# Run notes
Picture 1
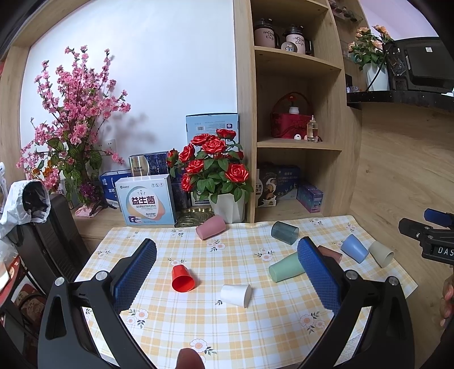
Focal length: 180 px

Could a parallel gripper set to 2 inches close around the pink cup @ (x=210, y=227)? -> no
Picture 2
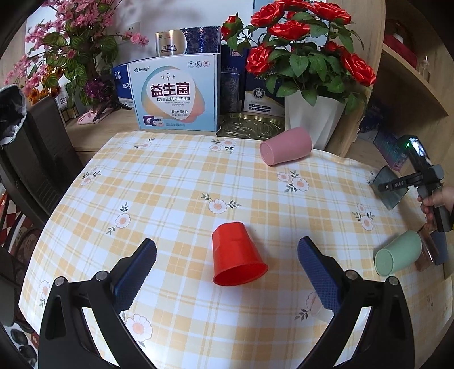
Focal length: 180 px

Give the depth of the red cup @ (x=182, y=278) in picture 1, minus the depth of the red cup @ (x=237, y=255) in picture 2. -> 10.8 inches
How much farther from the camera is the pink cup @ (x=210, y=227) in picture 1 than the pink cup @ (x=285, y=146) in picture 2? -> 12.5 inches
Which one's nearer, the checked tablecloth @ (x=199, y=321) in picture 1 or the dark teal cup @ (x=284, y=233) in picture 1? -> the checked tablecloth
